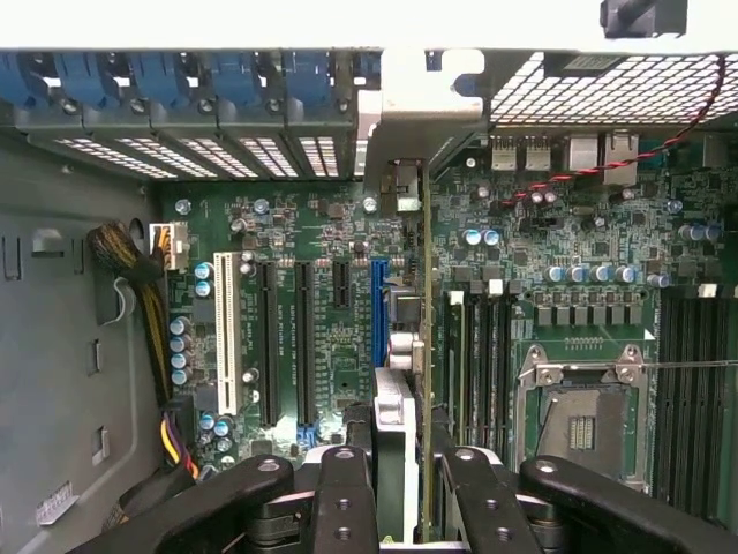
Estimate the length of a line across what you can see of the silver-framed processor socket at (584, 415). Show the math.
Actual size ≈ 7.8 cm
Endpoints: (515, 414), (646, 417)
Apparent size = √((646 - 515)² + (417 - 414)²) = 131 px
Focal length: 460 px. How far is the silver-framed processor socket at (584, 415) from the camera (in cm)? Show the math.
Depth = focal length × actual size / apparent size = 460 × 7.8 / 131 = 27.4 cm
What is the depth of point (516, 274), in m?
0.25
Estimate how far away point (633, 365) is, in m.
0.25
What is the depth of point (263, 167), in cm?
20.6
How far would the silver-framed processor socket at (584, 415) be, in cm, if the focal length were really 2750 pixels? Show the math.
Depth = focal length × actual size / apparent size = 2750 × 7.8 / 131 = 163.7 cm
